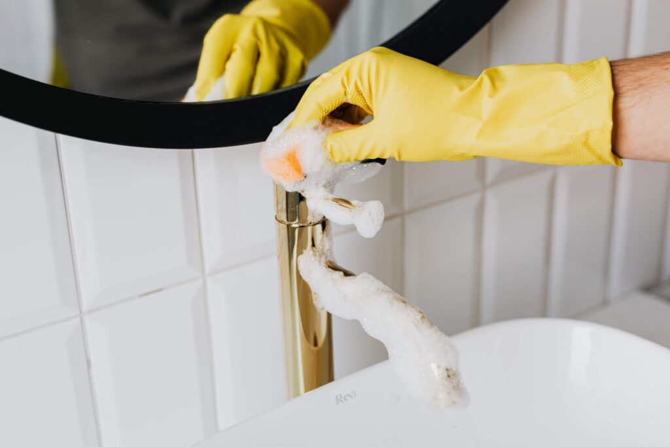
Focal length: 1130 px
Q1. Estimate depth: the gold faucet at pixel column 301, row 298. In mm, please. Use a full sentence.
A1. The camera sees the gold faucet at pixel column 301, row 298 at a depth of 966 millimetres.

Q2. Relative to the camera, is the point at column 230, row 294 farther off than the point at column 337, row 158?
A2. Yes.

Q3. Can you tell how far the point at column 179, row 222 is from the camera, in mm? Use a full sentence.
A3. In this image, the depth of the point at column 179, row 222 is roughly 1023 millimetres.

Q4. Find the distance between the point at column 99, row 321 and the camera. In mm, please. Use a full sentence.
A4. The camera sees the point at column 99, row 321 at a depth of 999 millimetres.

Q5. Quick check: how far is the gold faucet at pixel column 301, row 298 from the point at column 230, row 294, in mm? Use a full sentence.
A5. The point at column 230, row 294 lies at a distance from the gold faucet at pixel column 301, row 298 of about 131 millimetres.

